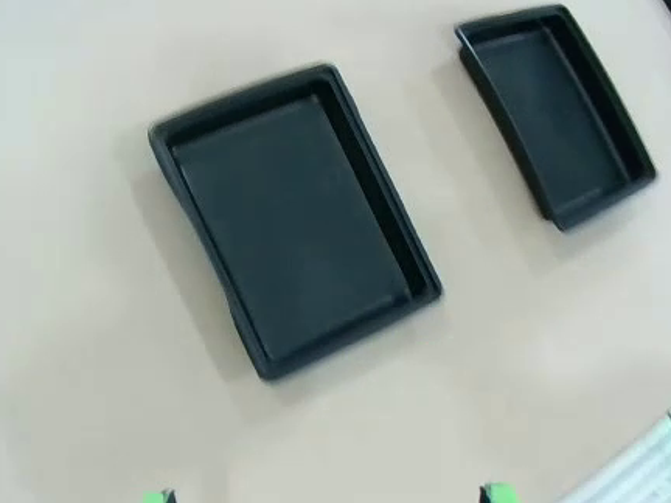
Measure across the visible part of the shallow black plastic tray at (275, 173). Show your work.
True span ≈ 18.3 cm
Edges: (237, 93), (353, 339)
Span in pixels = √((353 - 237)² + (339 - 93)²) = 272 px
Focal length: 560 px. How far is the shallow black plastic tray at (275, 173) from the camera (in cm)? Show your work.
Depth = focal length · true span / span in pixels = 560 · 18.3 / 272 = 37.7 cm
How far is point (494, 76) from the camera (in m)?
0.43
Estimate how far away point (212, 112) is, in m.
0.35
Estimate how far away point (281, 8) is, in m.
0.39
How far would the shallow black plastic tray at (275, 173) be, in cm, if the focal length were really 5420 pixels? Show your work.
Depth = focal length · true span / span in pixels = 5420 · 18.3 / 272 = 364.7 cm
